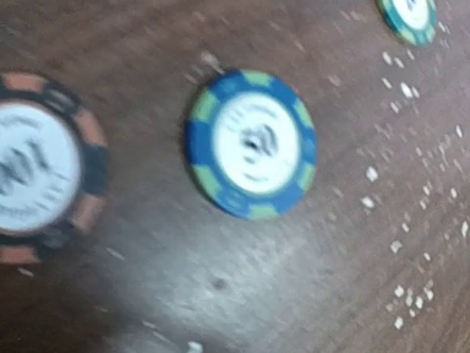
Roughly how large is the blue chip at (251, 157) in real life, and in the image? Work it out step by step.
Actual span ≈ 3.9 cm
Opposite edges: (251, 71), (251, 218)
Span in the image = 218 - 71 = 147 px
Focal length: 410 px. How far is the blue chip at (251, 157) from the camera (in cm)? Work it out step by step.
Distance = focal length * actual span / span in the image = 410 * 3.9 / 147 = 10.9 cm
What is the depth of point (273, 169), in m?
0.11
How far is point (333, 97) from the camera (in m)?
0.13
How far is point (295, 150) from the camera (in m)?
0.12
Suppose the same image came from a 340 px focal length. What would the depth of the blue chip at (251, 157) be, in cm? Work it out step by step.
Distance = focal length * actual span / span in the image = 340 * 3.9 / 147 = 9.0 cm
